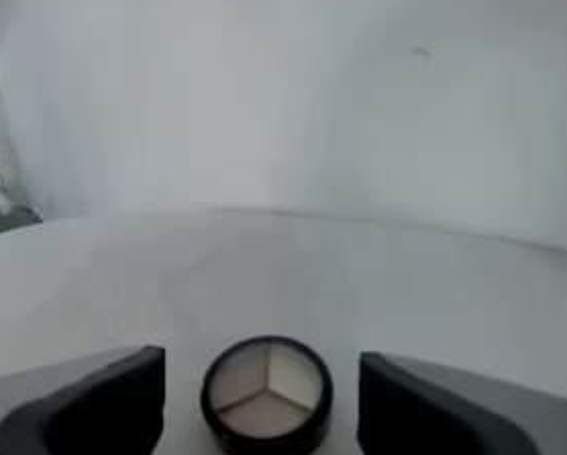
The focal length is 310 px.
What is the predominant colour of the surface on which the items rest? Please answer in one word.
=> White
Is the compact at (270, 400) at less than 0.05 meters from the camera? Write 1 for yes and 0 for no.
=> 0
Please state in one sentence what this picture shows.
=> The picture shows a small round black container with three pale sections, positioned between two dark gripper fingers.
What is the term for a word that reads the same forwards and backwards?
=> Such a word is called a palindrome.
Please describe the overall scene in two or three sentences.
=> A small, round, black-rimmed container divided into three pale segments sits on a plain, light surface. Two dark gripper fingers extend into view from the lower left and lower right, one on either side of the container. The background is pale and largely featureless.
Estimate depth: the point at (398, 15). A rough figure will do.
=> About 0.18 meters.
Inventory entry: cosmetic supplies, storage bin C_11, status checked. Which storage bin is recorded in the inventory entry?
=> The recorded storage bin is C_11.
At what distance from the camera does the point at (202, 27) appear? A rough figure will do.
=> About 0.28 meters.
